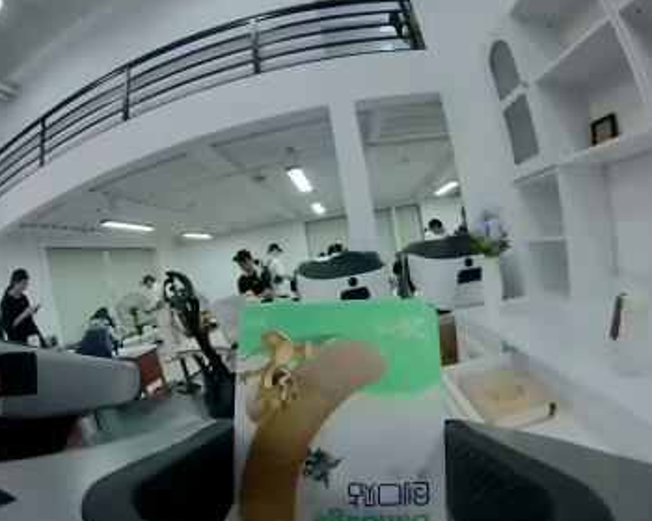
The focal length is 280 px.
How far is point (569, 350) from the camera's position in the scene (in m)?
0.51

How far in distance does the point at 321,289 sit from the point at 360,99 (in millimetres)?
1729

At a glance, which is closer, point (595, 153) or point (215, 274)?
point (595, 153)

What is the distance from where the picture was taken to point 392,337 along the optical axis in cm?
8.5

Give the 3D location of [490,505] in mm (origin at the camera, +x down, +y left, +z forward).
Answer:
(60, -40, 48)

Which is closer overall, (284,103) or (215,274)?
(284,103)

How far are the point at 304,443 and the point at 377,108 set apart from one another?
9.529ft

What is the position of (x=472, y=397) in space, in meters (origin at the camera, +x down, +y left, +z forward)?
(0.330, -0.353, 0.585)

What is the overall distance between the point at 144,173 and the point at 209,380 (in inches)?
120.69

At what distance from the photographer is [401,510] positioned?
6.4cm

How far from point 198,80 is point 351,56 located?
1533 millimetres

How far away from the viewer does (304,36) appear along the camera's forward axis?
2439 millimetres

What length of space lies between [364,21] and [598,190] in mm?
2784

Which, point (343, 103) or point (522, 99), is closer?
point (522, 99)

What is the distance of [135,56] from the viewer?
8.342 feet

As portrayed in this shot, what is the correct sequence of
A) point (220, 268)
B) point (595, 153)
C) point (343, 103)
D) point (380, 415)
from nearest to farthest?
point (380, 415)
point (595, 153)
point (343, 103)
point (220, 268)

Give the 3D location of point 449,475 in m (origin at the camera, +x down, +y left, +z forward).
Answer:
(0.064, -0.036, 0.066)

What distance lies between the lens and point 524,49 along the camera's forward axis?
793 mm

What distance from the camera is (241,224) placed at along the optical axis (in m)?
4.59

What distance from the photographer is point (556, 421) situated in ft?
1.43

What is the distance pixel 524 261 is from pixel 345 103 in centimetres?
191.7

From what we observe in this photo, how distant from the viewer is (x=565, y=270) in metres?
1.04

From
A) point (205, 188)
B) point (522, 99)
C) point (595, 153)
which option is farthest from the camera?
point (205, 188)
